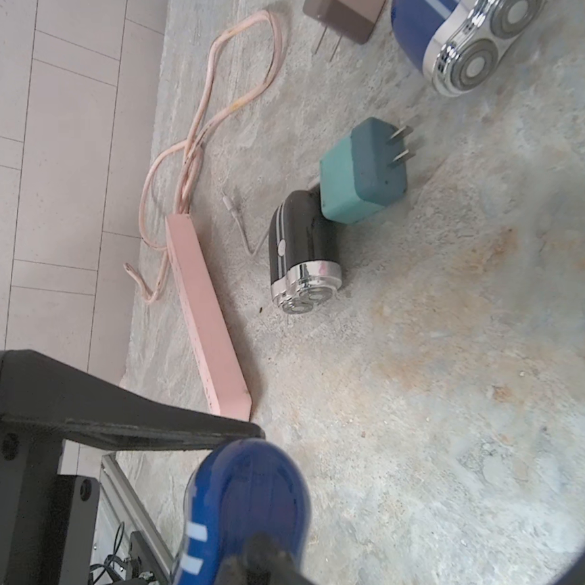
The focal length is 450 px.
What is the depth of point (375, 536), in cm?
25.7
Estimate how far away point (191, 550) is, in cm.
12.7
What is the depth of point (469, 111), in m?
0.226
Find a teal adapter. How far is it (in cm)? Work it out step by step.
Position in the image: (362, 166)
Endpoints: (320, 170), (406, 170)
Apparent size = 406 − 320 = 86 px
Actual size ≈ 5.0 cm
Distance = focal length × actual size ÷ apparent size = 450 × 5.0 ÷ 86 = 26.2 cm
